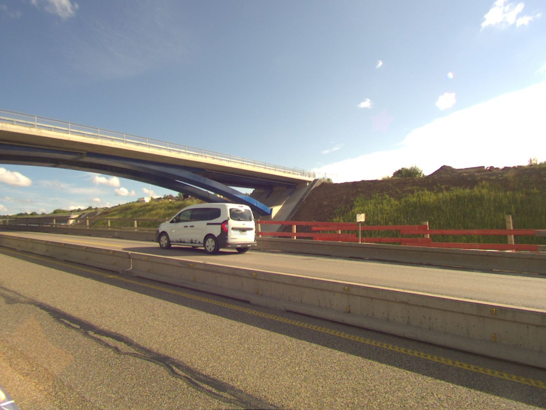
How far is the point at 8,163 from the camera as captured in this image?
30.2 metres

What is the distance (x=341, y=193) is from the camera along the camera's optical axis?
53280 mm

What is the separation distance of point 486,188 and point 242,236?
4006 centimetres

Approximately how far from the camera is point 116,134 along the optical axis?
3061 cm

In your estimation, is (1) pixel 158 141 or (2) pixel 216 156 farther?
(2) pixel 216 156

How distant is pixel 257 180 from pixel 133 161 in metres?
20.3

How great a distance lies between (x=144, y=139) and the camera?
3290cm

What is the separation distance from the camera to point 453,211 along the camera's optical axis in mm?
39682

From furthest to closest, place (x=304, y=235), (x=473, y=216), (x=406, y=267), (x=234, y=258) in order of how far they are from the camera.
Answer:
(x=473, y=216) → (x=304, y=235) → (x=234, y=258) → (x=406, y=267)

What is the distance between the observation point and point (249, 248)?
1059cm

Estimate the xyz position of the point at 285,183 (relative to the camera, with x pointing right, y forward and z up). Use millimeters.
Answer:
(1985, 57753, 3495)

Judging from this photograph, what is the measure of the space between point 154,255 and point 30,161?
28332 mm

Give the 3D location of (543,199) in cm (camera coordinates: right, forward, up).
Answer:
(2721, 3636, 54)

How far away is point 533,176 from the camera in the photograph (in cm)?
4040

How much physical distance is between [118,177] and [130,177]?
1439 mm

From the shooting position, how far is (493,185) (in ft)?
136

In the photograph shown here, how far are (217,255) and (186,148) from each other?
27.9m

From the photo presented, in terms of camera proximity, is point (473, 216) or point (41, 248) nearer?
point (41, 248)

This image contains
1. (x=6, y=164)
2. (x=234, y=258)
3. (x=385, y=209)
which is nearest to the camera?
(x=234, y=258)

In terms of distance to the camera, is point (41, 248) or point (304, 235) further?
point (304, 235)

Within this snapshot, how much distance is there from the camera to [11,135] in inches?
950

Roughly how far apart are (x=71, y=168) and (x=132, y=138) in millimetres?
8862

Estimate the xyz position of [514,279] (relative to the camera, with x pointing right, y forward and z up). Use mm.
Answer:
(5257, 7849, -1577)
